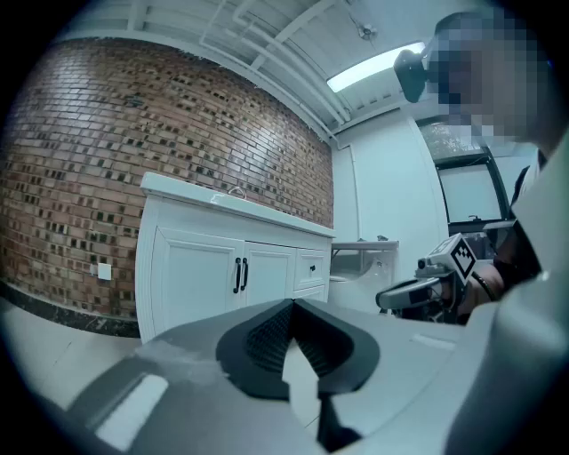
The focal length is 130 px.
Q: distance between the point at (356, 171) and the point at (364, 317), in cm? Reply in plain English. The distance of the point at (356, 171) from the point at (364, 317) is about 202.4 cm.
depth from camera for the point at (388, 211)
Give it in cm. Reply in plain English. Measured from the camera, the point at (388, 211) is 130.4 cm away.
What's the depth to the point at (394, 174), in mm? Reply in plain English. From the viewpoint of this photo, the point at (394, 174) is 1281 mm away.
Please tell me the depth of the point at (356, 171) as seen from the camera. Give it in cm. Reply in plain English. The point at (356, 171) sits 165.5 cm from the camera.
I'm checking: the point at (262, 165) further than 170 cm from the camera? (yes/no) No
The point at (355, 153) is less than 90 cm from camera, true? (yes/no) No
